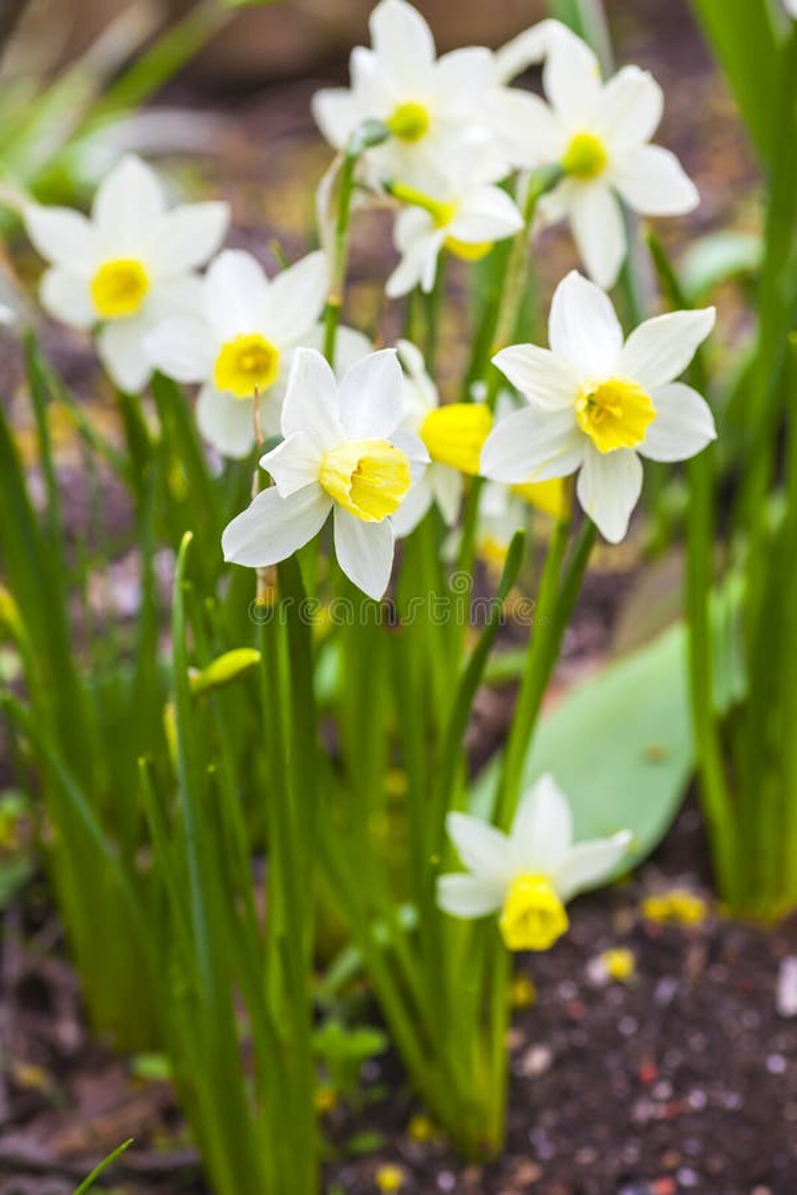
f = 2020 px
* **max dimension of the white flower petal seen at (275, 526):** 0.027 metres.
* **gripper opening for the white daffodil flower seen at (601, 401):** 0.052 metres.
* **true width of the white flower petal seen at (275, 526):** 0.016 metres.
